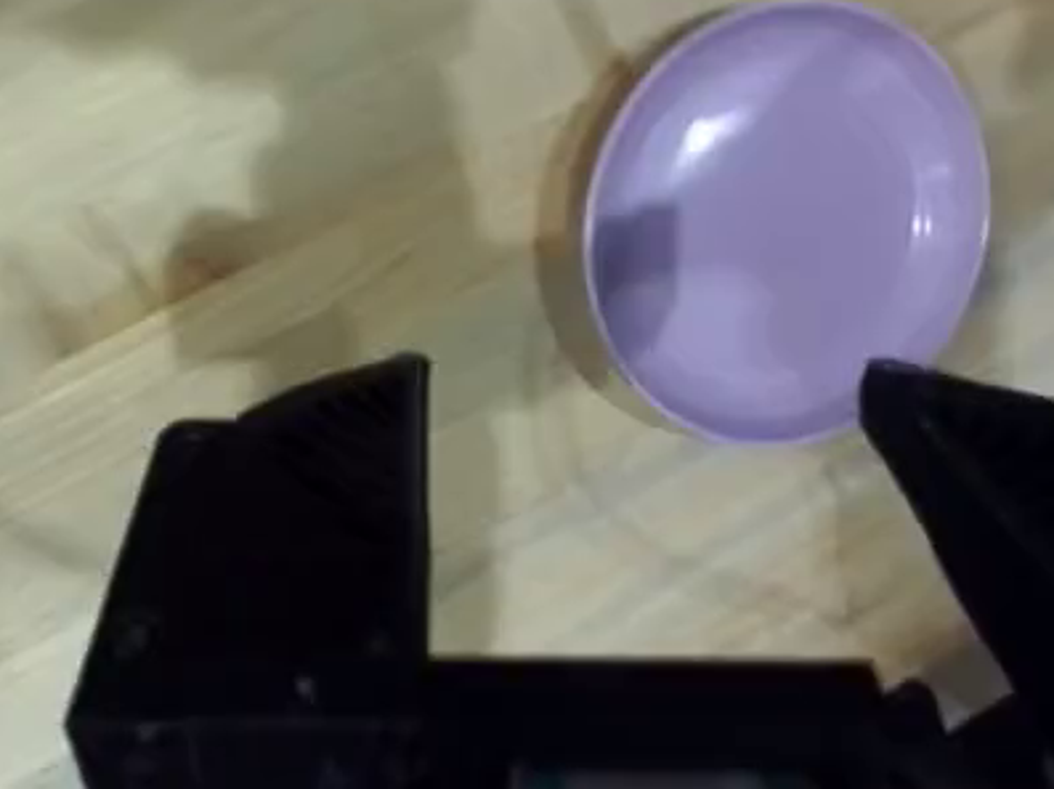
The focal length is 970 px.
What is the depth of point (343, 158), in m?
0.355
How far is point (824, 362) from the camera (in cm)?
41.5
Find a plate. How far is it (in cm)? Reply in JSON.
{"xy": [787, 219], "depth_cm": 39.9}
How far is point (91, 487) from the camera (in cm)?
35.6
